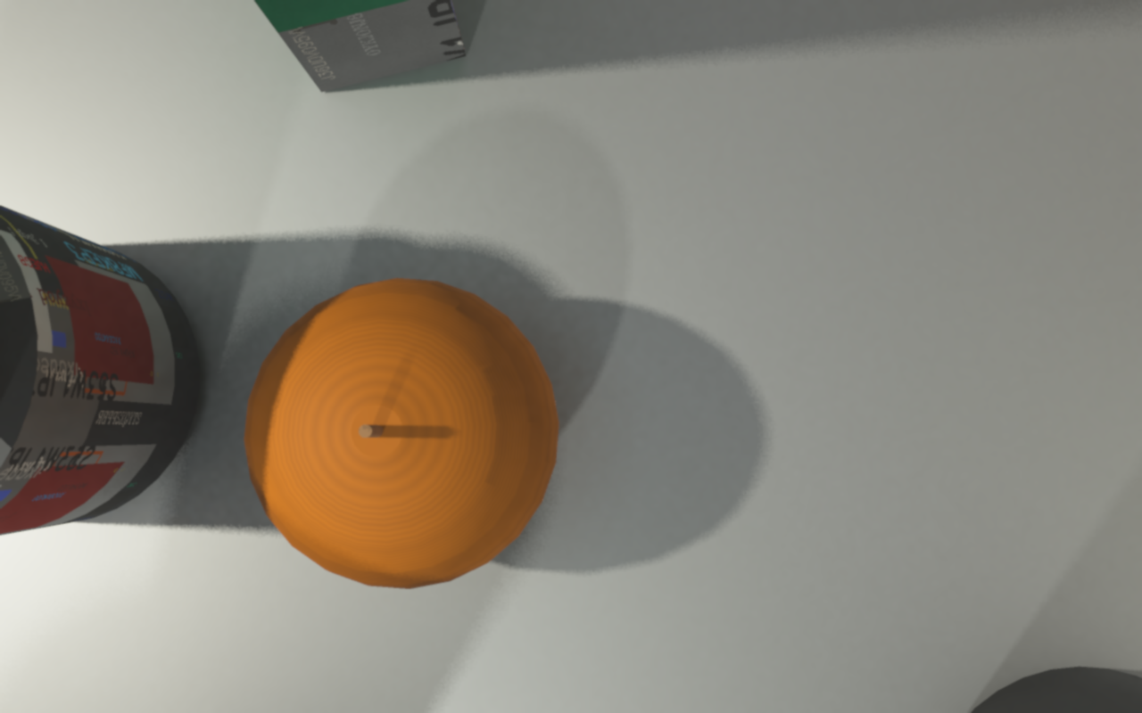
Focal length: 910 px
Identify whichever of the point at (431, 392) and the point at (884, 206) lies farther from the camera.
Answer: The point at (884, 206)
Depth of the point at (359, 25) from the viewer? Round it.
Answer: 22cm
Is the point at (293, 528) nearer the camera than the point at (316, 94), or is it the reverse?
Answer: The point at (293, 528)
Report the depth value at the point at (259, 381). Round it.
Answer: 20cm
